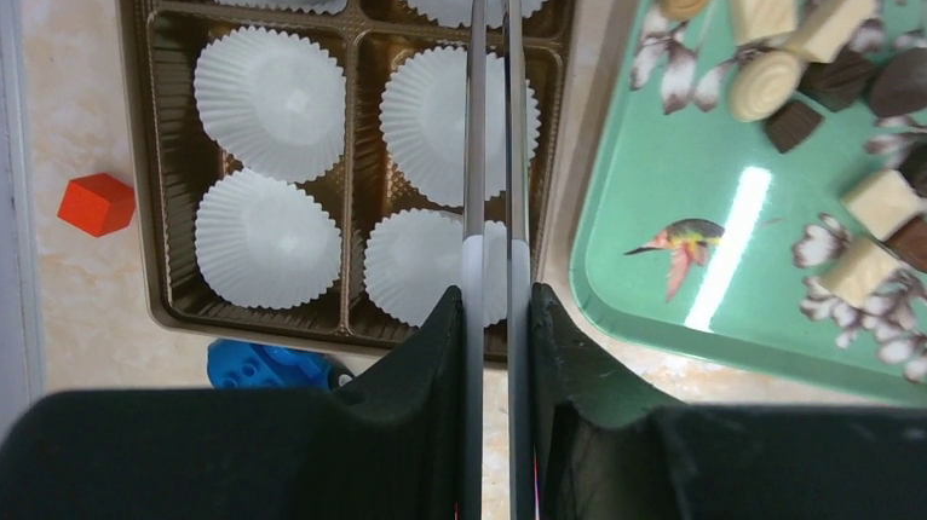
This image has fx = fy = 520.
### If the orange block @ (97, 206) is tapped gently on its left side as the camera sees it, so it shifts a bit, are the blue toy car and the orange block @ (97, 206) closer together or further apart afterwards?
closer together

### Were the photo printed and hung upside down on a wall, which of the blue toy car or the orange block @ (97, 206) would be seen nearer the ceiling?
the blue toy car

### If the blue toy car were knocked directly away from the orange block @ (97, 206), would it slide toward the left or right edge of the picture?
right

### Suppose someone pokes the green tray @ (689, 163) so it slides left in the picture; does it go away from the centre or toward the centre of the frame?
toward the centre

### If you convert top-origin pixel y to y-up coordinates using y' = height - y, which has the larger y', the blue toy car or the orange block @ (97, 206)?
the orange block

